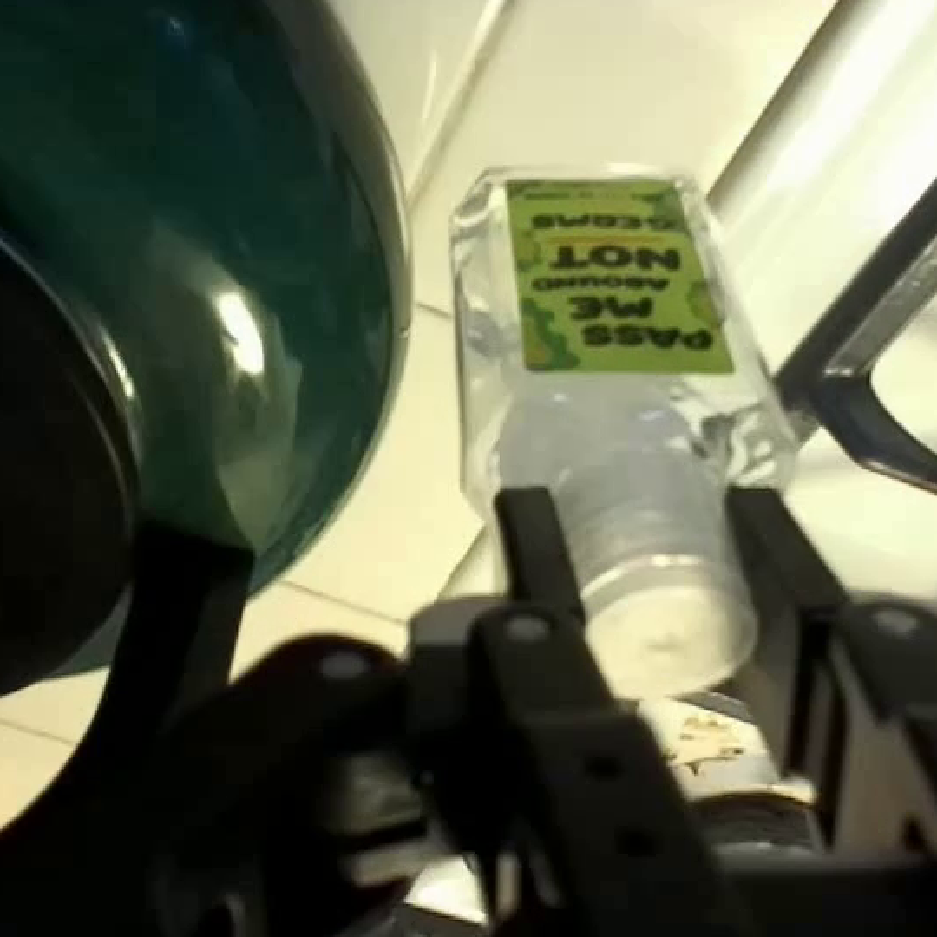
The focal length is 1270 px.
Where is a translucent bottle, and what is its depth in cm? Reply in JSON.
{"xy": [618, 403], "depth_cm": 17.5}
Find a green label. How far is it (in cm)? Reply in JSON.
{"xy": [609, 273], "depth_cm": 19.6}
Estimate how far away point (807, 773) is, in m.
0.145
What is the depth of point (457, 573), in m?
0.392
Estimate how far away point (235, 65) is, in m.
0.218
